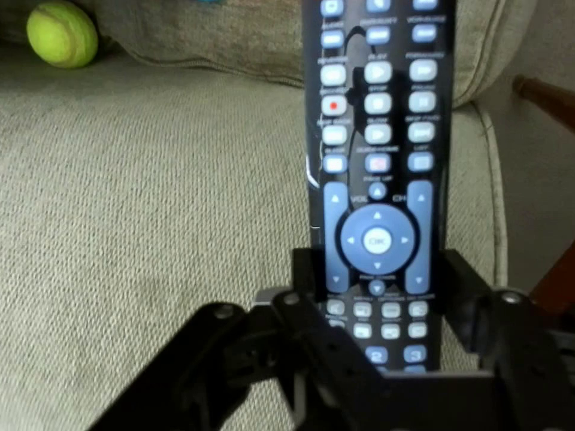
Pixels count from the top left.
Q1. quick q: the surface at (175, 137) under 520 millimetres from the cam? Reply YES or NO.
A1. YES.

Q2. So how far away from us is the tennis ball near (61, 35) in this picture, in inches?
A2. 17.3 inches.

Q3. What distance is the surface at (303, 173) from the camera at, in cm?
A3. 31.3 centimetres.

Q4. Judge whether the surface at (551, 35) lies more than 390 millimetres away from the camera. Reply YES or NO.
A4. YES.

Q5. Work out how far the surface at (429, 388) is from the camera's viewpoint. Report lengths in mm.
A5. 91 millimetres.

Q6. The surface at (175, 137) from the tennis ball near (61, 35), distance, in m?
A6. 0.209 metres.

